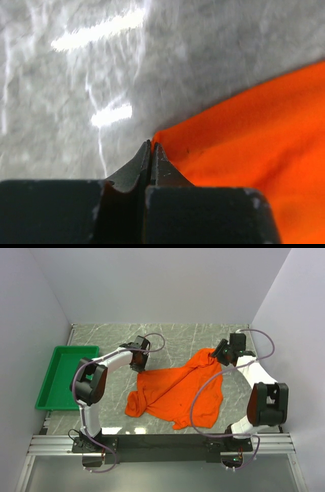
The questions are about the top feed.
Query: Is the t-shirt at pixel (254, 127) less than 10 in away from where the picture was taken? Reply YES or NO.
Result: YES
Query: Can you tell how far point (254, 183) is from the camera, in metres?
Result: Point (254, 183) sits about 0.16 m away.
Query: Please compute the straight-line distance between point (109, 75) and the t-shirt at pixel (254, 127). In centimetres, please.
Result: About 11 cm.
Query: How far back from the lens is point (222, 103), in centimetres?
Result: It's about 15 cm away.
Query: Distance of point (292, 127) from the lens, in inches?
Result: Depth: 6 in.
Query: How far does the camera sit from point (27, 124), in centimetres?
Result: About 16 cm from the camera.
